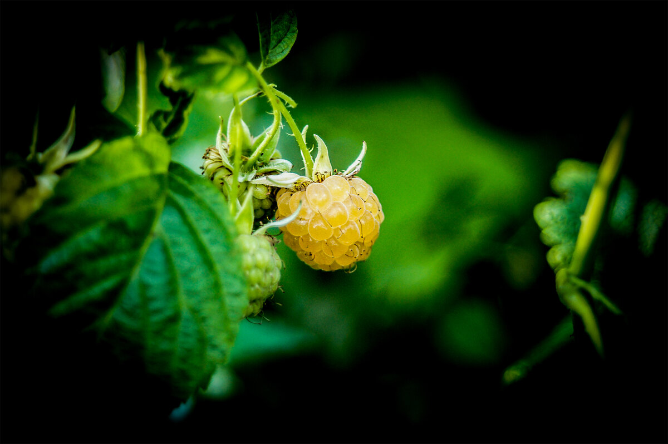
Query: I need to know: is the point at (57,295) nearer the camera than the ripe raspberry fruit near (330,216) is? Return a boolean.
Result: true
Query: How far off is the ripe raspberry fruit near (330,216) from the point at (57,295)? Answer in centimetres.
Result: 4.6
Query: Distance from the point at (187,22) to the point at (173,353)? Answer in centimetres.
Result: 4.0
